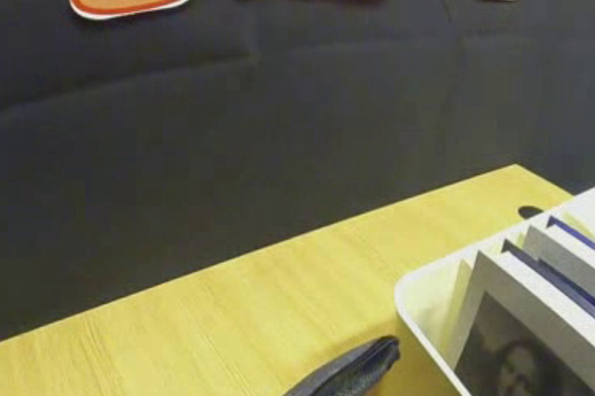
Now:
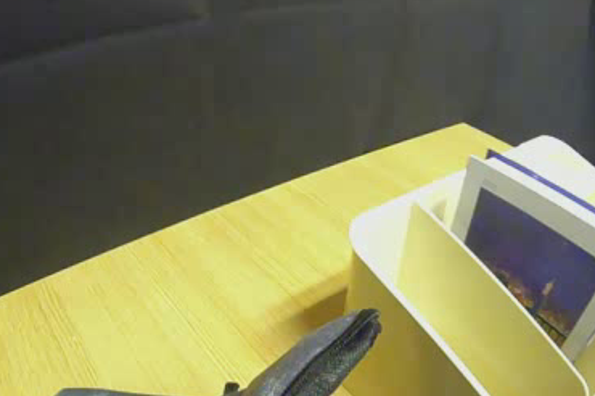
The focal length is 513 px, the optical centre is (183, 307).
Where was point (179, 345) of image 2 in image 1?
[216, 388]
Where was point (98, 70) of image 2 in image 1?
[148, 106]
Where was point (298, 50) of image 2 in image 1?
[350, 89]
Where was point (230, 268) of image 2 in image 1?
[273, 309]
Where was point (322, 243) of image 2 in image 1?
[367, 291]
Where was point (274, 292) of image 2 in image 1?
[315, 339]
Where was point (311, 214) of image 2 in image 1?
[357, 260]
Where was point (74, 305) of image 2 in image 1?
[114, 339]
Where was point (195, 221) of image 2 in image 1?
[240, 259]
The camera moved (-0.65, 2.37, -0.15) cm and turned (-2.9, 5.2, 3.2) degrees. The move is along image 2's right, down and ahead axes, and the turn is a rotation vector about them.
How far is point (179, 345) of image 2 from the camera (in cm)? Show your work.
Match in image 1: (216, 388)
Lens distortion: too large to triangulate
Estimated depth ≈ 57.1 cm
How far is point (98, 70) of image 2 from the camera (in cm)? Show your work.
Match in image 1: (148, 106)
Lens distortion: too large to triangulate
Estimated depth ≈ 47.7 cm
